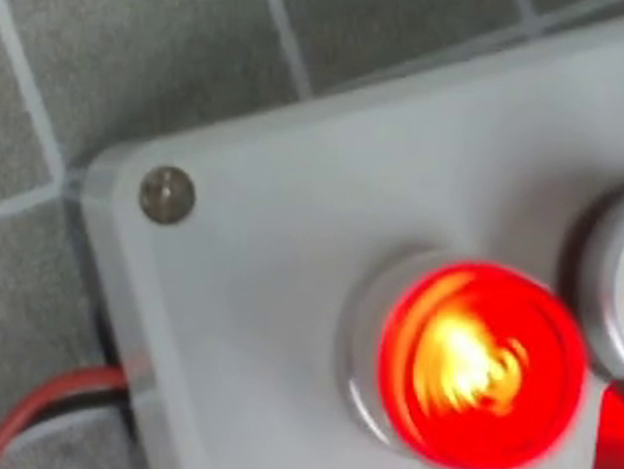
Give the depth of the spot at (295, 118) relative to the camera.
a. 0.50 m b. 0.91 m c. 0.27 m d. 0.15 m
=> d
Distance, the spot at (529, 193) to the spot at (142, 221)?
a. 0.08 m b. 0.02 m c. 0.05 m d. 0.03 m
=> c
Depth reading at the spot at (215, 330)?
a. 0.06 m b. 0.15 m c. 0.09 m
=> b
How much distance separates the camera from the spot at (491, 8)?
a. 0.23 m b. 0.15 m
=> a
